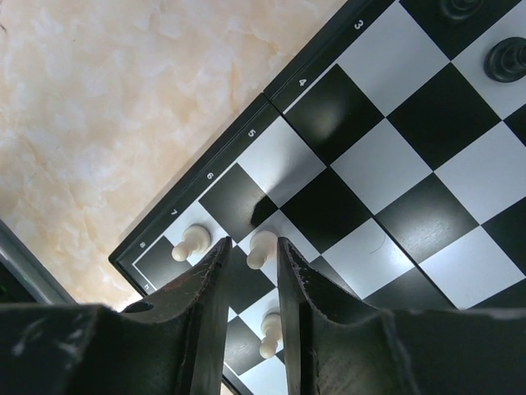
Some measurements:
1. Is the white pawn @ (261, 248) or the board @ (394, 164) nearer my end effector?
the white pawn
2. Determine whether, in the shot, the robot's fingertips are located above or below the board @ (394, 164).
below
